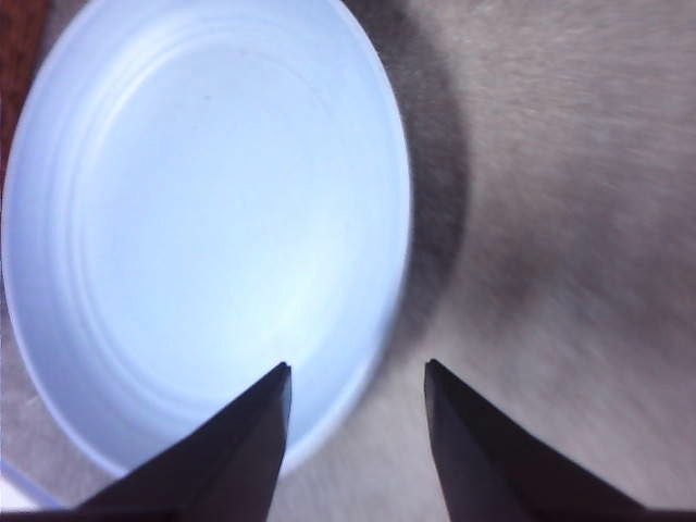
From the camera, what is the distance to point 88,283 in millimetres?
229

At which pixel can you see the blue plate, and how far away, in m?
[207, 218], 0.206 m

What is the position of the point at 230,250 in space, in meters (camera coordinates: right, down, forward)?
(-0.052, -0.004, 0.200)

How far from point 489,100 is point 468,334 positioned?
7.6 centimetres

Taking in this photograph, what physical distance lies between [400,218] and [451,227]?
1.7 cm

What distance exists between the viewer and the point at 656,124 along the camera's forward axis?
0.138 m

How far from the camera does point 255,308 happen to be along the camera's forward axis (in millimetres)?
194

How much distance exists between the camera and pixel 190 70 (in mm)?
214

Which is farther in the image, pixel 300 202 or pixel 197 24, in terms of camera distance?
pixel 197 24

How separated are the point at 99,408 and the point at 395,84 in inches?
6.91

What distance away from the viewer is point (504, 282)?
0.155 m

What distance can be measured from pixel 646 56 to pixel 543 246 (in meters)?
0.060

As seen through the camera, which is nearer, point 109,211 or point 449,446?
point 449,446

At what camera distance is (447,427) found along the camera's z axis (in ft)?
0.332

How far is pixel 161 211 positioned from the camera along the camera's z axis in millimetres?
217

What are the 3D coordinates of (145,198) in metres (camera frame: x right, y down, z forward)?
(-0.096, -0.028, 0.222)

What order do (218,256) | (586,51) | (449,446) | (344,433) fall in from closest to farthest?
1. (449,446)
2. (586,51)
3. (344,433)
4. (218,256)

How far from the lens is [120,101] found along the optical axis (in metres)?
0.230
